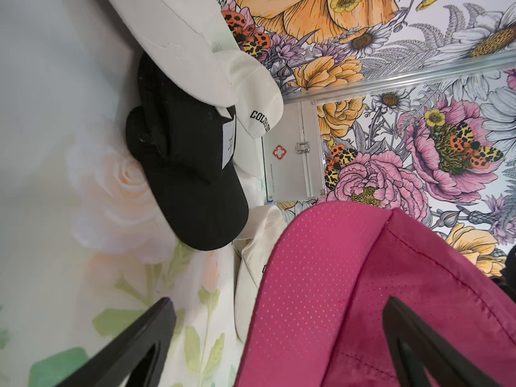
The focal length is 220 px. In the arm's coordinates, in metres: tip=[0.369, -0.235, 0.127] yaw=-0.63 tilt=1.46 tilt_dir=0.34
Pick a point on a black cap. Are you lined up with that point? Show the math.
Black cap: pixel (181, 139)
Spot straight below the gripper: (56, 310)
Gap right in the image ≈ 0.016 m
Gap up in the image ≈ 0.118 m
Image right, in the arm's axes = (cos(yaw), sin(yaw)) = (cos(-0.63), sin(-0.63)) = (0.808, -0.589)
Image up, in the arm's axes = (-sin(yaw), cos(yaw)) = (0.589, 0.808)
Move = gap right × image right + gap up × image up = 0.016 × (0.808, -0.589) + 0.118 × (0.589, 0.808) = (0.082, 0.086) m
New position = tip + move = (0.369, -0.235) + (0.082, 0.086) = (0.451, -0.149) m
Distance to move = √(0.082² + 0.086²) = 0.119 m
Lined up (within 0.02 m)? 0.119 ≥ 0.02, so no
